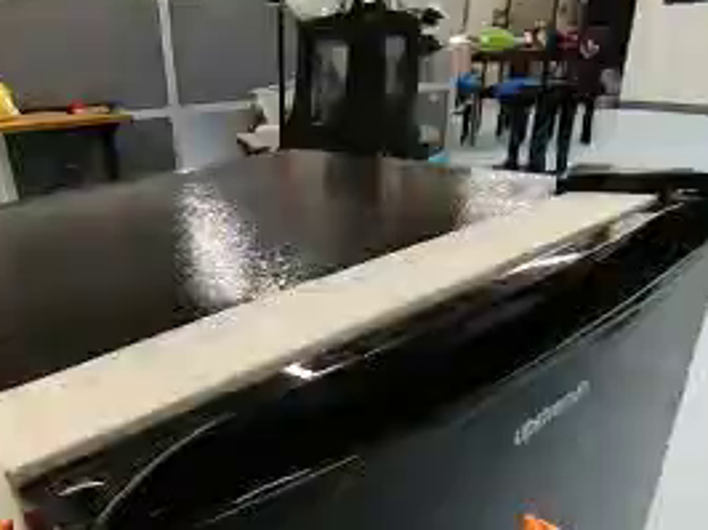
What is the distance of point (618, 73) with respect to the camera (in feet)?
26.526

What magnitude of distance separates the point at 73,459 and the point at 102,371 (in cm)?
4.7

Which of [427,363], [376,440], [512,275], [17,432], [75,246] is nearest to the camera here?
[17,432]

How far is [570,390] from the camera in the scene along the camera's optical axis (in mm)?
315

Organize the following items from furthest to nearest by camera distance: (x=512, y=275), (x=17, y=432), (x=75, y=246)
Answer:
1. (x=75, y=246)
2. (x=512, y=275)
3. (x=17, y=432)

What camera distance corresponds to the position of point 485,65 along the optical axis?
594.1cm

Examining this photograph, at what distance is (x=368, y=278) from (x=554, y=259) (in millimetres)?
94

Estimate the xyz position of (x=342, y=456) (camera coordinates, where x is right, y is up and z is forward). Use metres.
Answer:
(-0.004, -0.060, 0.196)

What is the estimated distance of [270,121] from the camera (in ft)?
8.928

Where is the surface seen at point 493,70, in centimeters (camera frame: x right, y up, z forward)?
(114.0, 158.6, 608.0)

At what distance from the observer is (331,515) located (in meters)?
0.195

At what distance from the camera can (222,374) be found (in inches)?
7.97

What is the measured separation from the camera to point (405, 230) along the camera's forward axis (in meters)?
0.376

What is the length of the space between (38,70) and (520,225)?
2928 mm

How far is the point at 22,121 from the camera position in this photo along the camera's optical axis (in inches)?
95.86

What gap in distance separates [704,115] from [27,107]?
6518 mm

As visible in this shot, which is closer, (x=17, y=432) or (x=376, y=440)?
(x=17, y=432)

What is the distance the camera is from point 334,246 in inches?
13.64

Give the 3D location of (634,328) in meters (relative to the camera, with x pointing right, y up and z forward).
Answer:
(0.146, -0.036, 0.359)

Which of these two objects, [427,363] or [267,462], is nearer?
[267,462]

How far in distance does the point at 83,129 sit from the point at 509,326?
2.911m

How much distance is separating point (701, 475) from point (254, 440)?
1.594 meters

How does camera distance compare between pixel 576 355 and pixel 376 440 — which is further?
pixel 576 355
